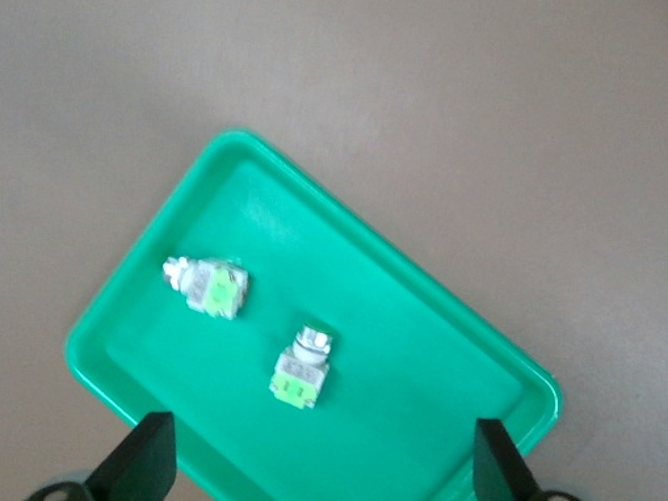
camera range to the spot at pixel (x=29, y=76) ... 0.443 m
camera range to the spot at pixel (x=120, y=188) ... 0.439 m
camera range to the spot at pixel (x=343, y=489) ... 0.425 m
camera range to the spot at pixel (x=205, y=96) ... 0.421 m
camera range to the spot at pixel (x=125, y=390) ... 0.439 m
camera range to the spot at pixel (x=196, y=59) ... 0.420 m
